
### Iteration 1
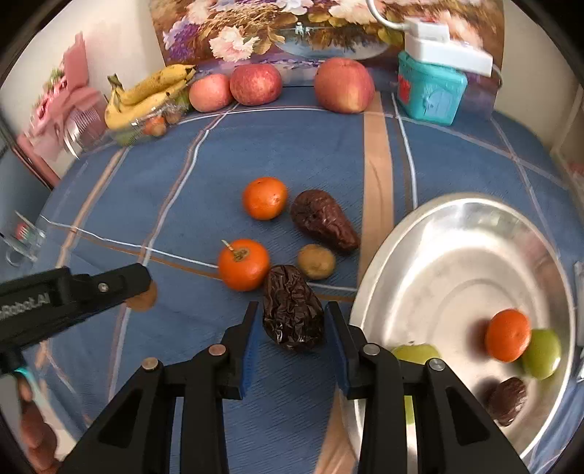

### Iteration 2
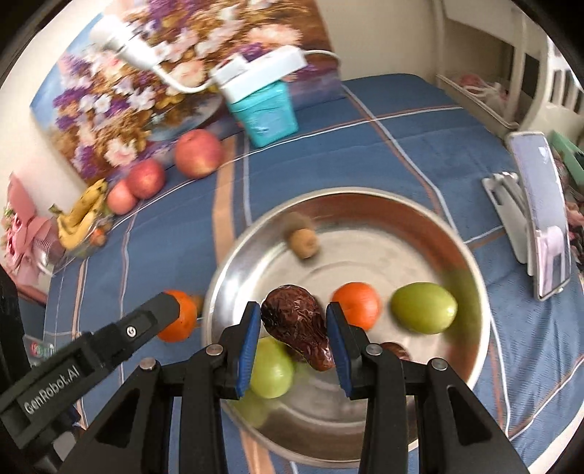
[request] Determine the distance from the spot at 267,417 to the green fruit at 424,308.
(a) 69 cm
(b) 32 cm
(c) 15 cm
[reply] c
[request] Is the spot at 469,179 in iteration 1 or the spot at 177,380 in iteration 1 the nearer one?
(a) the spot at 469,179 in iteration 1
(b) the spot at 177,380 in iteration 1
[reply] b
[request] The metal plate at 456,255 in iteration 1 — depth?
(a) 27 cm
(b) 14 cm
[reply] b
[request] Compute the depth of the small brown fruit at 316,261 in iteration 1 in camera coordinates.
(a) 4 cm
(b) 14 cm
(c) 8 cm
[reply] b
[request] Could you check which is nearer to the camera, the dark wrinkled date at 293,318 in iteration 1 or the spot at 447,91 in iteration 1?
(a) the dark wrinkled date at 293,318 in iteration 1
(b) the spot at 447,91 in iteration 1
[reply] a
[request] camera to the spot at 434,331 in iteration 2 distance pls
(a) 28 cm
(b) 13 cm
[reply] b
